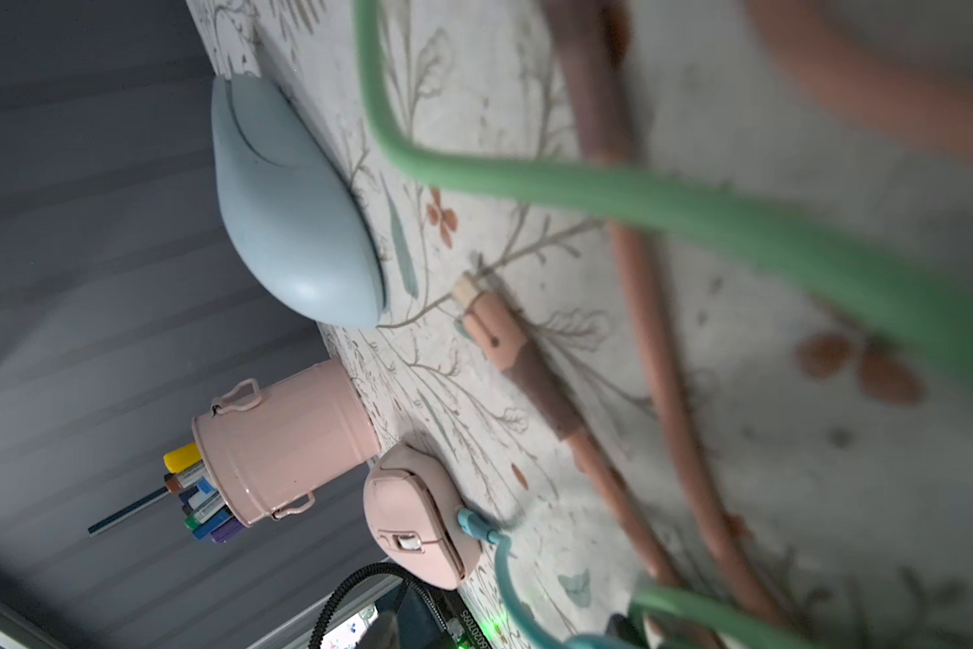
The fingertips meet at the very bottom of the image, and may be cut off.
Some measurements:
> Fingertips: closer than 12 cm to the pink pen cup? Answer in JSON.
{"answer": false}
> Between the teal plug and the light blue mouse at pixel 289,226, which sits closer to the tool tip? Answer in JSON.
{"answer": "teal plug"}
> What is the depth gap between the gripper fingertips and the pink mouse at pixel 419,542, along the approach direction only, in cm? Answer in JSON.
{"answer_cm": 8.8}
